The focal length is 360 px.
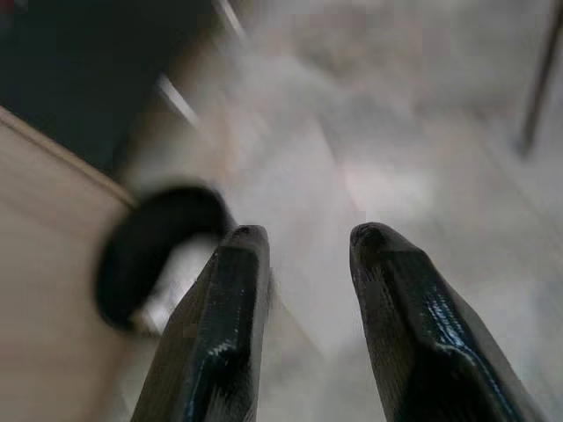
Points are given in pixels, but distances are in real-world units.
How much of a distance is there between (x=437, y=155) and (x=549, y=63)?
0.883 ft

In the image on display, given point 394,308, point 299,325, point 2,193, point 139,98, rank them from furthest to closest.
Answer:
point 139,98 > point 299,325 > point 2,193 > point 394,308

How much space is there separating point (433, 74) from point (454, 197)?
359 mm

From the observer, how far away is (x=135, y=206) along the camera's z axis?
2.595 feet

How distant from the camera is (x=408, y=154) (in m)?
0.876

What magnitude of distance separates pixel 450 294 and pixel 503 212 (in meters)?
0.848

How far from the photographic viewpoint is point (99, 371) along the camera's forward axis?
81.3cm

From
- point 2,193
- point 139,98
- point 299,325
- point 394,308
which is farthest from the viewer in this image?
point 139,98

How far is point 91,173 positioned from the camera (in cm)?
70.6

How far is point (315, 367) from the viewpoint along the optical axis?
0.722 metres

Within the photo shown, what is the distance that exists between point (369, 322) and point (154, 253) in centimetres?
82.4

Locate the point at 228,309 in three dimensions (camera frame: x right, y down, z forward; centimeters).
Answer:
(-1.0, 1.7, 6.0)

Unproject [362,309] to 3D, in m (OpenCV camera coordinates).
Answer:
(0.019, 0.025, 0.090)

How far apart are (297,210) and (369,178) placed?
7.64 inches

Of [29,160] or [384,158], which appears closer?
[29,160]

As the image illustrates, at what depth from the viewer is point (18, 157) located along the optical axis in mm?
573

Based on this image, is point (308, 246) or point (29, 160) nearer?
point (29, 160)

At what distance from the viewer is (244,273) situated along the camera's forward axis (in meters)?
0.068

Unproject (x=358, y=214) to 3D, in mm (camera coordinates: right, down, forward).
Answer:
(172, 13, 847)

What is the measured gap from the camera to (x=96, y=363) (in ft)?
2.627

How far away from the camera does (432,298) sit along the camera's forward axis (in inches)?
2.42

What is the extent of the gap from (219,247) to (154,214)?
0.790 metres
